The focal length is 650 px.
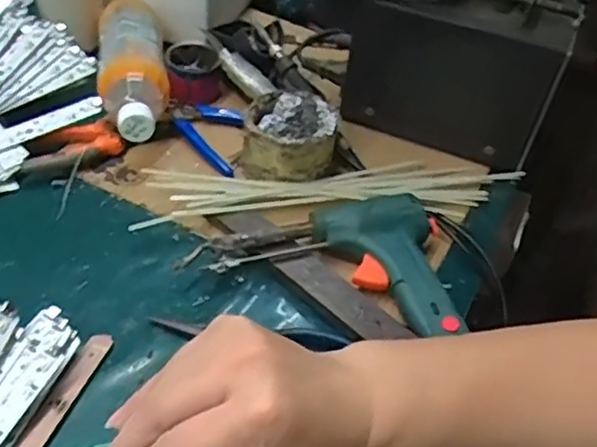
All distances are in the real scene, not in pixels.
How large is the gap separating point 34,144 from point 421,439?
0.438 m

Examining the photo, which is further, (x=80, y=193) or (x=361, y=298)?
(x=80, y=193)

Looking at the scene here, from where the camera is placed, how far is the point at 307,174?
22.16 inches

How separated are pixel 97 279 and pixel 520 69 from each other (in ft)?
1.267

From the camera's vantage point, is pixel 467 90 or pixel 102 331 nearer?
pixel 102 331

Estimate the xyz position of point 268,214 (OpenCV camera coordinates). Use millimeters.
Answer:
(-25, -7, 539)

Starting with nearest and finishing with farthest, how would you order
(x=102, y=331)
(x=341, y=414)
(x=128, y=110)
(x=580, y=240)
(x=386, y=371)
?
(x=341, y=414)
(x=386, y=371)
(x=102, y=331)
(x=128, y=110)
(x=580, y=240)

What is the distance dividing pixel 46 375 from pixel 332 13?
1.255ft

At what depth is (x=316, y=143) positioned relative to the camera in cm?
54.6

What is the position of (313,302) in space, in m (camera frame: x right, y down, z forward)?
(0.011, 0.059, 0.486)

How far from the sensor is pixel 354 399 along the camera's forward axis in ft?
1.007

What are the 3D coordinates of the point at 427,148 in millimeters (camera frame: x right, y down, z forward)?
(127, -74, 641)

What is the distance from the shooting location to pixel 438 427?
31.8 centimetres

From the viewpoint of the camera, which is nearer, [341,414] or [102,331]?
[341,414]

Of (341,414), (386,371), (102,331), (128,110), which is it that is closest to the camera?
(341,414)

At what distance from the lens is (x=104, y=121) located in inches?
23.47

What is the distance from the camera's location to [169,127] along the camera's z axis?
0.617 meters

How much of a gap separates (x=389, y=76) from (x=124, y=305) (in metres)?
0.321

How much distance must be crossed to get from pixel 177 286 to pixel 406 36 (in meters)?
0.297

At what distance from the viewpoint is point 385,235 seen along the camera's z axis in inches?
19.85

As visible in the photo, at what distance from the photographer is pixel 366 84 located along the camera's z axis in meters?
0.627

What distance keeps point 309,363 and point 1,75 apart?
17.71 inches

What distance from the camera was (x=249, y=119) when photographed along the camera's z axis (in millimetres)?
561
